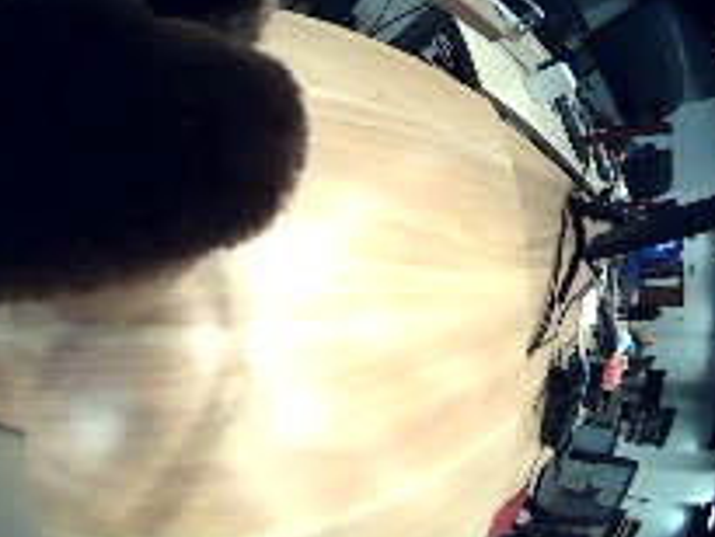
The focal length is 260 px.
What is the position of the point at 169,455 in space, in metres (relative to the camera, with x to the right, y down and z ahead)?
(-0.106, 0.114, 0.109)

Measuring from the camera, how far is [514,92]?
1.514ft

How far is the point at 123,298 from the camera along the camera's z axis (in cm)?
10.6

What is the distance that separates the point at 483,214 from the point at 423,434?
0.722ft

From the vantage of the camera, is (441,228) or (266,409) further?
(441,228)

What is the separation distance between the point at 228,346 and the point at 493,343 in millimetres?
255

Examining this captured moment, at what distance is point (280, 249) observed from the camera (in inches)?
6.08

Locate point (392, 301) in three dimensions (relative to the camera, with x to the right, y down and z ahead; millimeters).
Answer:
(26, 25, 195)

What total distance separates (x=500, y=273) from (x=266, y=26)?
12.98 inches

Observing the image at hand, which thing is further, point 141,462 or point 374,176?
point 374,176

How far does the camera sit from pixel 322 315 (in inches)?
6.54

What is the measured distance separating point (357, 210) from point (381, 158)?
0.174 feet

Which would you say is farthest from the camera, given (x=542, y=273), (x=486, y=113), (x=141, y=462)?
(x=542, y=273)

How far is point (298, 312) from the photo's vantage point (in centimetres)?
15.8

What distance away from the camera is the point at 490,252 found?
10.52 inches

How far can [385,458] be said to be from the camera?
18.6cm

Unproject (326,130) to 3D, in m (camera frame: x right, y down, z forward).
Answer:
(-0.021, -0.101, 0.177)

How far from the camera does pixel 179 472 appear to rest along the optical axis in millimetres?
111

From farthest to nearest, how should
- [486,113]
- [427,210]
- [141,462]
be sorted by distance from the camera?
[486,113] → [427,210] → [141,462]

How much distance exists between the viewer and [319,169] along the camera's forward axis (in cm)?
17.1

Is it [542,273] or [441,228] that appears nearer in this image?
[441,228]

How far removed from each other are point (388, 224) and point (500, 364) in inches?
8.20

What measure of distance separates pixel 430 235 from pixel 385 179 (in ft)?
0.200
